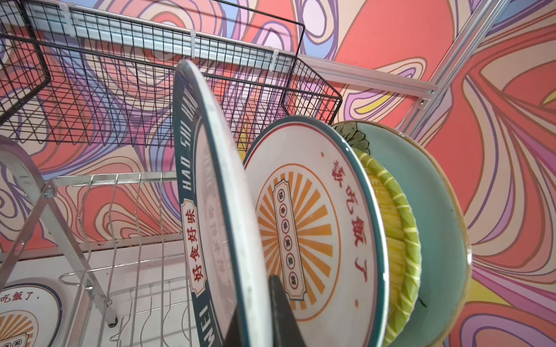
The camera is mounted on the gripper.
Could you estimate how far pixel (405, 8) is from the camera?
43.2 cm.
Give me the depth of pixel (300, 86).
About 40.4 cm.
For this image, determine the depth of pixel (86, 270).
26.5 cm.
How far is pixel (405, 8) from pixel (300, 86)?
The distance is about 25.9 cm.
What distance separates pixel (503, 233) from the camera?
The camera is 47.3 cm from pixel (503, 233).
